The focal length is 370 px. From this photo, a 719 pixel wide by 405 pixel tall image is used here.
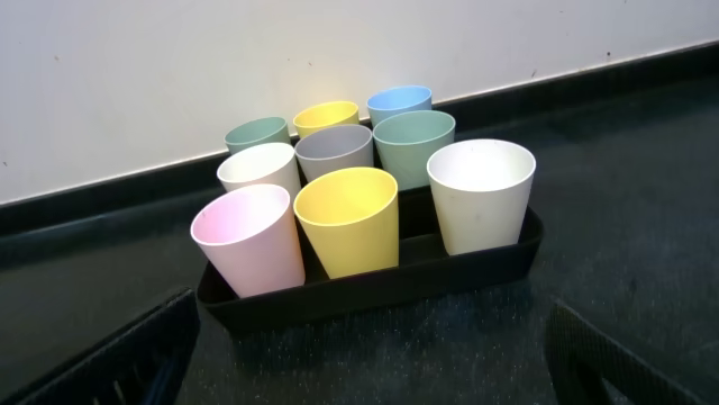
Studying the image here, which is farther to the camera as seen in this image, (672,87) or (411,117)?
(672,87)

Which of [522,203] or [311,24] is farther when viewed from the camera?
[311,24]

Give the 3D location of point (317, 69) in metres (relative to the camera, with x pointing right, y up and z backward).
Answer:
(-0.045, 0.176, -0.476)

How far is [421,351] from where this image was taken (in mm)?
249

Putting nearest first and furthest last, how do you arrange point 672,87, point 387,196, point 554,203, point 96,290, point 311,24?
1. point 387,196
2. point 554,203
3. point 96,290
4. point 311,24
5. point 672,87

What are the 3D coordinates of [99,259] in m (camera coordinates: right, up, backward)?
(-0.306, -0.068, -0.438)

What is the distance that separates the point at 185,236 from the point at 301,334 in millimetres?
233

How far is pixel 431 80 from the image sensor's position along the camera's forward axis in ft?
1.616

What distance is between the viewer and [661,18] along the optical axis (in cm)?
47.5

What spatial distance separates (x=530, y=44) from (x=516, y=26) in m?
0.033

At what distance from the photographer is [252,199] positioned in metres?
0.303

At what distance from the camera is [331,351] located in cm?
26.3

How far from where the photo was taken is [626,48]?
1.609 feet

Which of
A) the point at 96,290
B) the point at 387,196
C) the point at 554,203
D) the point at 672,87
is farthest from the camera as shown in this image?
the point at 672,87

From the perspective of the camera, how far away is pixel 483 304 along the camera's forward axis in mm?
270

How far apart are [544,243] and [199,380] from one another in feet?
0.968

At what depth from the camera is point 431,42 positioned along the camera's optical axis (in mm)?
468

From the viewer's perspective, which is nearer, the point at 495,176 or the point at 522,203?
the point at 522,203

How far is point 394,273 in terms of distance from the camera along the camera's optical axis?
0.264 m

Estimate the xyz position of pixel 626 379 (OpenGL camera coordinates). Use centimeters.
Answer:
(5.3, -3.4, -6.9)

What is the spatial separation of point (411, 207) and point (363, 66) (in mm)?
235

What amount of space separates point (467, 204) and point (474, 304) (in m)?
0.078

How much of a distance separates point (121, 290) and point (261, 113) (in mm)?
274
